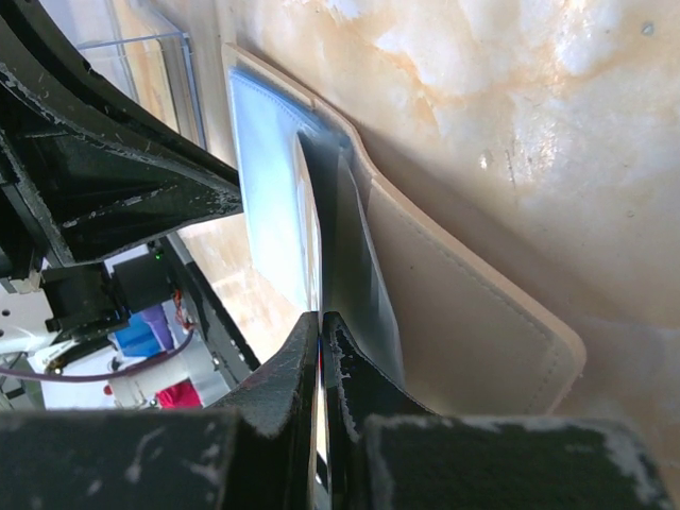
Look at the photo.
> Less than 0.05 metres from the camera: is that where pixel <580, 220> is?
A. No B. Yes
A.
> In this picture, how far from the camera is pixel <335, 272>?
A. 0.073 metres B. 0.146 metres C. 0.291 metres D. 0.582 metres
B.
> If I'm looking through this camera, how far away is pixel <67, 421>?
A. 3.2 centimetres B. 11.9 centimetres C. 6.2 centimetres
A.
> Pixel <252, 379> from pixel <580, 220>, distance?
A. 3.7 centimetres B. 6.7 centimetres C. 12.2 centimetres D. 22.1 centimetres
B.
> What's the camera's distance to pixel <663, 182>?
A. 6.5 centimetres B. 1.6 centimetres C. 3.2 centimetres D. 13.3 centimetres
A.
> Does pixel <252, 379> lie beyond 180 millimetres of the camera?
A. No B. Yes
A.
